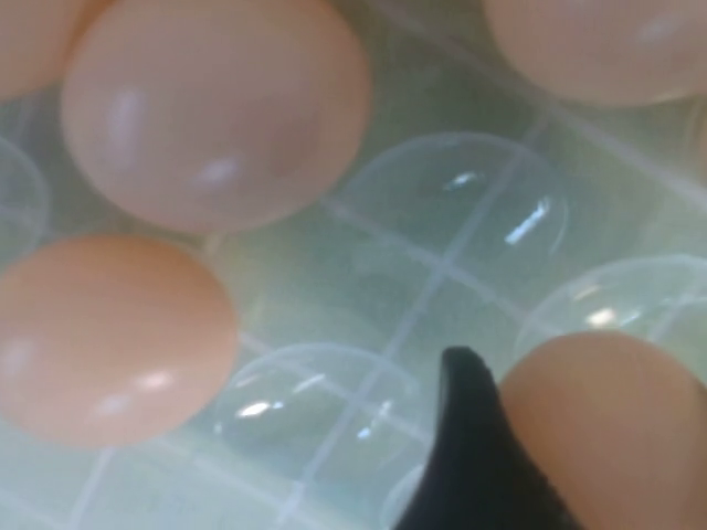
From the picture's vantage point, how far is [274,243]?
14.6cm

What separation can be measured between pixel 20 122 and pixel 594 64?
10.9 centimetres

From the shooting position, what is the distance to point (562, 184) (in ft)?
0.430

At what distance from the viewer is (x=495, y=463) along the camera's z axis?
0.077 metres

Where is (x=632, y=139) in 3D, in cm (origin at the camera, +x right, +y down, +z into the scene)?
(5.4, -2.5, 12.6)

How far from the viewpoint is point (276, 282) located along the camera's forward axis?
0.150m

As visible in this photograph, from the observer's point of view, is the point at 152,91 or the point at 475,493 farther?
the point at 152,91

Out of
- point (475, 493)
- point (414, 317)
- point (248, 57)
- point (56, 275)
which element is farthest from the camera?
point (414, 317)

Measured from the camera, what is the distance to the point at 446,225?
0.139 metres

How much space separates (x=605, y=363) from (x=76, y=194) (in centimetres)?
10.8

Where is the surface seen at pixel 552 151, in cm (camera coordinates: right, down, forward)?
(4.0, -2.3, 12.9)

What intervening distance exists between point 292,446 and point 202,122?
10.0 cm

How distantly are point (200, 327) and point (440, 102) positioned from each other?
0.063 m

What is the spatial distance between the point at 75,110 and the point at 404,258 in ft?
0.233

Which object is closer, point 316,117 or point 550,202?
point 316,117

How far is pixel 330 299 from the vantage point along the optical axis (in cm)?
15.0

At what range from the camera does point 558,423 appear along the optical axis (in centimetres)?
10.4

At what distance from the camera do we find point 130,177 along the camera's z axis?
0.103m

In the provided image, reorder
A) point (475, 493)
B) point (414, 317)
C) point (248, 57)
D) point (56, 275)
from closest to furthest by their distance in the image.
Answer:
1. point (475, 493)
2. point (248, 57)
3. point (56, 275)
4. point (414, 317)

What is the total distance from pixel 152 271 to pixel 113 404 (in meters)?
0.025

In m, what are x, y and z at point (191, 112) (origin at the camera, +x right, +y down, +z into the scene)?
(-0.022, -0.023, 0.098)

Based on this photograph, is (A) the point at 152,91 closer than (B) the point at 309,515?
Yes

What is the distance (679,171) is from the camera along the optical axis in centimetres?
12.7
